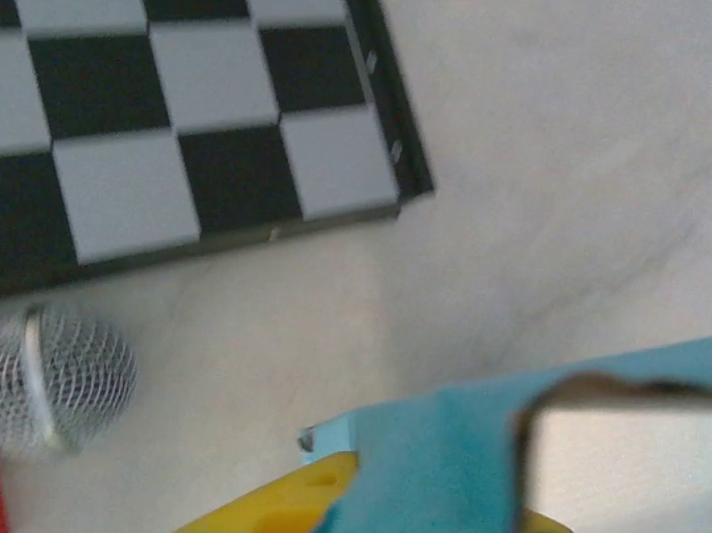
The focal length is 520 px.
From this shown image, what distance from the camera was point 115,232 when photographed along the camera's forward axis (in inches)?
6.91

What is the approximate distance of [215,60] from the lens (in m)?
0.20

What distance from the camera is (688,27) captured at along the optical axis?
360mm

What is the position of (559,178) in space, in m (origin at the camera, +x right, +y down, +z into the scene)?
(0.117, -0.050, 0.298)

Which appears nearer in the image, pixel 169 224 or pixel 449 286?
pixel 169 224

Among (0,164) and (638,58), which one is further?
(638,58)

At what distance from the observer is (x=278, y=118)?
0.20 metres

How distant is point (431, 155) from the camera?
271 mm

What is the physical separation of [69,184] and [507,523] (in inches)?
6.66

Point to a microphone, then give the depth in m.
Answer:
(52, 380), 0.153 m

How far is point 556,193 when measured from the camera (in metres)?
0.29

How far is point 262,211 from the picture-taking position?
194mm

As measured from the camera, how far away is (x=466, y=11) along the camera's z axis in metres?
0.30

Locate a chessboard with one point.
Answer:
[143,112]

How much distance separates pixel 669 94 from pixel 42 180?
36.4 centimetres

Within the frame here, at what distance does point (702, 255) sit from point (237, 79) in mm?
301

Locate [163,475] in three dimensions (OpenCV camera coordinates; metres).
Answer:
(-0.077, 0.083, 0.203)

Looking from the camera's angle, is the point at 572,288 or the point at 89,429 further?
the point at 572,288
